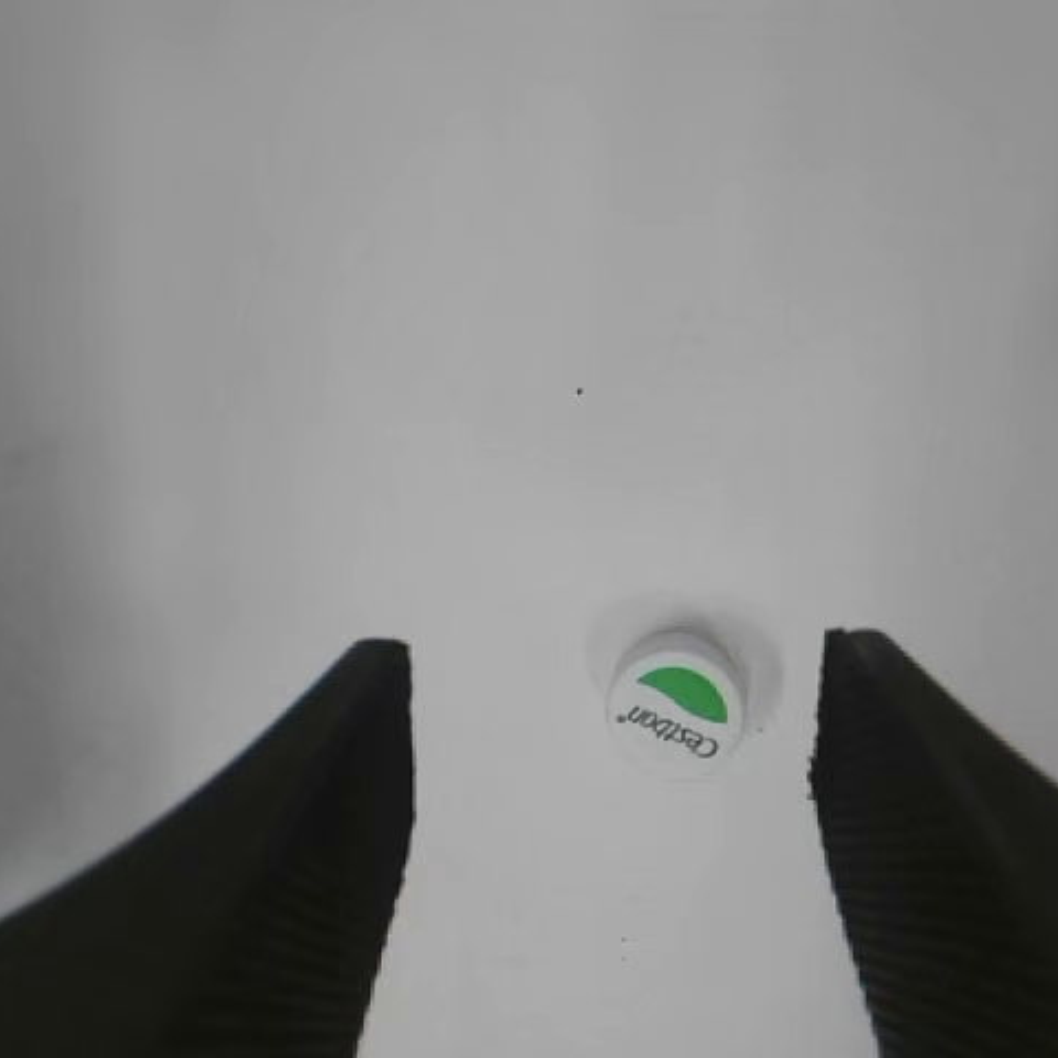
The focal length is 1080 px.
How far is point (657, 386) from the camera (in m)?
0.24
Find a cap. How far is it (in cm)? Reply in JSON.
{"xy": [677, 697], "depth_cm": 23.8}
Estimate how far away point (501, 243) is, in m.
0.24
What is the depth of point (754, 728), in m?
0.25
